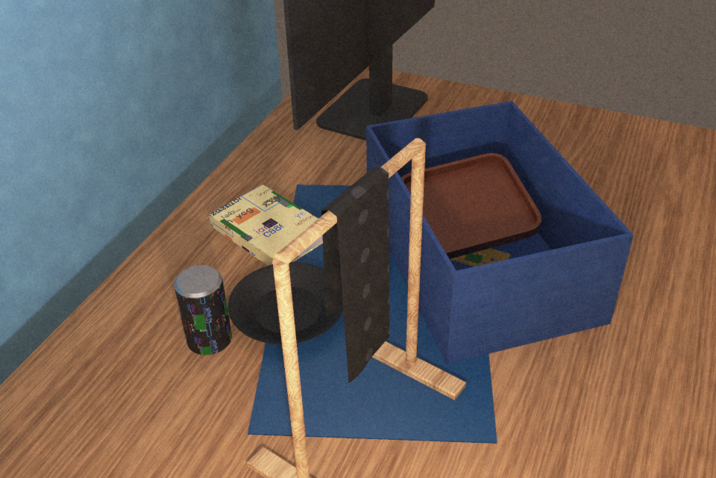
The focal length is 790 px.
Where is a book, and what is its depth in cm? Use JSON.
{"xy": [263, 223], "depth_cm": 133.2}
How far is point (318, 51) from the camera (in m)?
1.375
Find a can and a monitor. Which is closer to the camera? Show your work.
Can: pixel (203, 309), depth ≈ 108.1 cm
Monitor: pixel (344, 53), depth ≈ 146.3 cm
Depths: 108.1 < 146.3
Answer: can
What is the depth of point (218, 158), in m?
1.776
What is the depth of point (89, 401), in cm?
108.2
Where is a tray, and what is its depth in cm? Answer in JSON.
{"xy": [476, 205], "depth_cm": 126.3}
